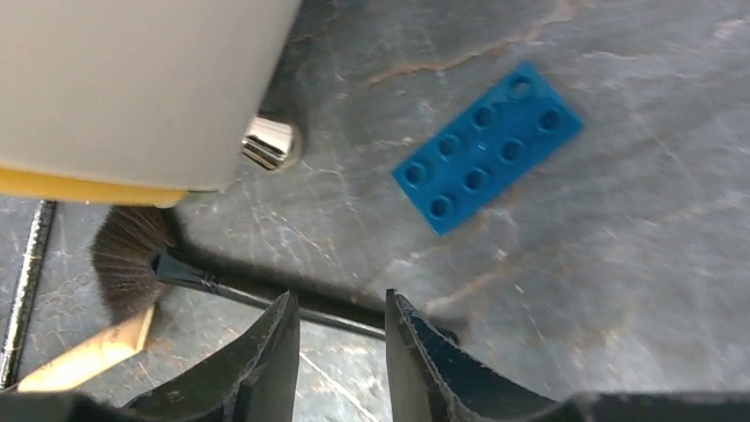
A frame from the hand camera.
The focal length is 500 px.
Q: Which has the lower depth value, the black brush near (142, 263) or the blue brick near (503, 135)? Answer in JSON.
A: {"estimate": "blue brick"}
Q: the blue brick near (503, 135) how wide
(in centimeters) Answer in JSON.
A: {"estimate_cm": 3.2}
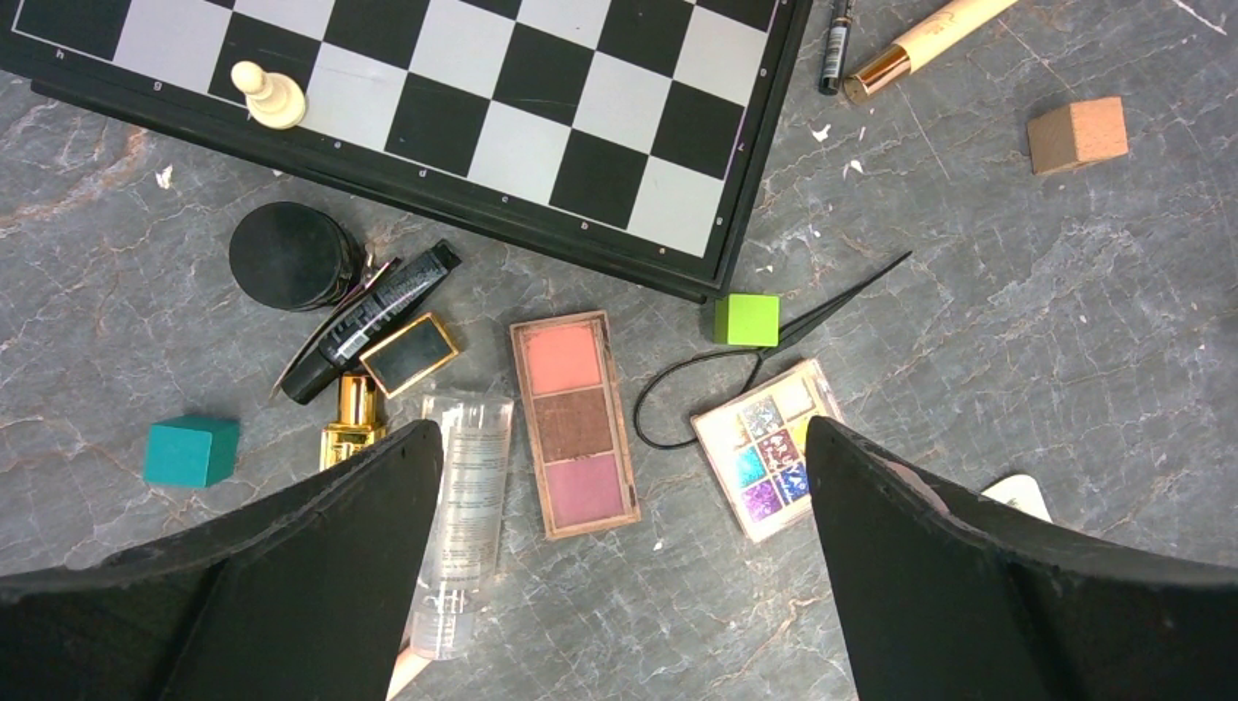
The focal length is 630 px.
Q: Which has the lower depth value, the pink eyeshadow palette near (565, 364) or the white pawn near (272, 91)? Answer in JSON.
A: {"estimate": "white pawn"}
Q: the pink eyeshadow palette near (565, 364) how wide
(in centimeters) Answer in JSON.
A: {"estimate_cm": 4.6}
